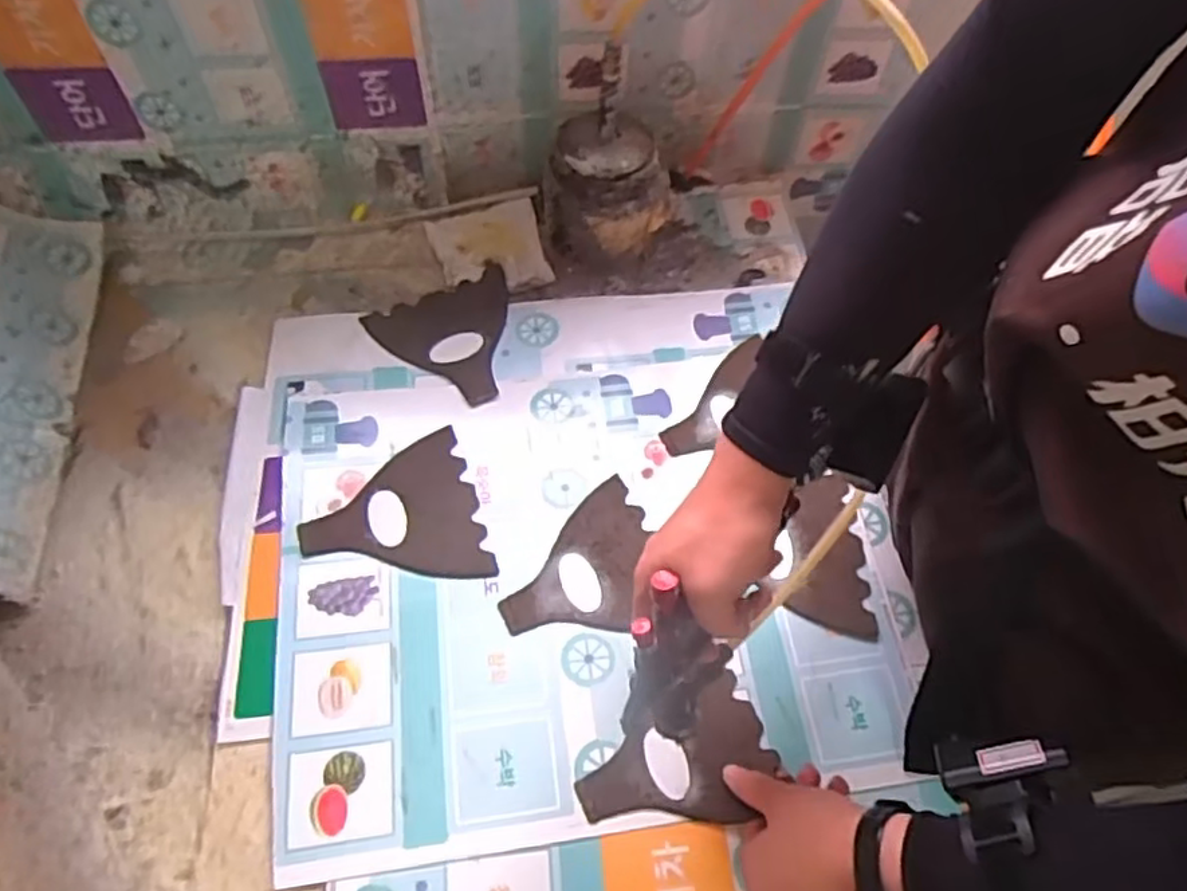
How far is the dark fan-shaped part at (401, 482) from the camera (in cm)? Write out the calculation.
Edges: (296, 529), (486, 529)
Real size ≈ 14.9 cm
Size in pixels = 486 − 296 = 190 px
Focal length ≈ 800 px
Depth = focal length × real size ÷ size in pixels = 800 × 14.9 ÷ 190 = 62.7 cm
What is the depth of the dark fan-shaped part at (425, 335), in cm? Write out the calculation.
Edges: (366, 333), (504, 275)
Real size ≈ 13.6 cm
Size in pixels = √((504 − 366)² + (333 − 275)²) = 150 px
Depth = focal length × real size ÷ size in pixels = 800 × 13.6 ÷ 150 = 72.5 cm
